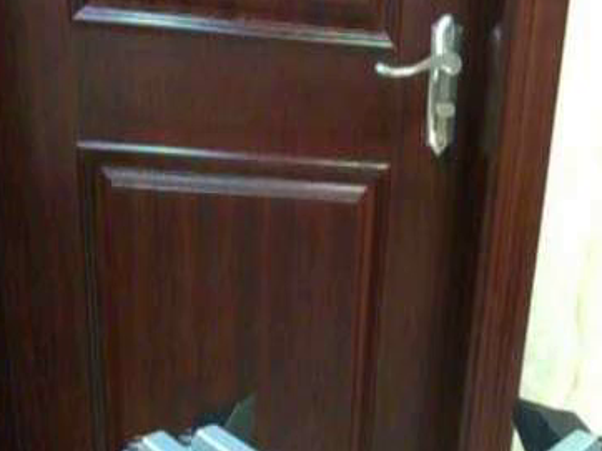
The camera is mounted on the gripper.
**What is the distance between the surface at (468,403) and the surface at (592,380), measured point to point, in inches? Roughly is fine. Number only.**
7

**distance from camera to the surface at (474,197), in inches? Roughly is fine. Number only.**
29

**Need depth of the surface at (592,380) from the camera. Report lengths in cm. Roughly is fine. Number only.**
75

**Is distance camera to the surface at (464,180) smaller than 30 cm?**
No.

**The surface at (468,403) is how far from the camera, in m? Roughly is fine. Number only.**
0.75

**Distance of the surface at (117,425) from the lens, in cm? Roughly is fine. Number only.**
90

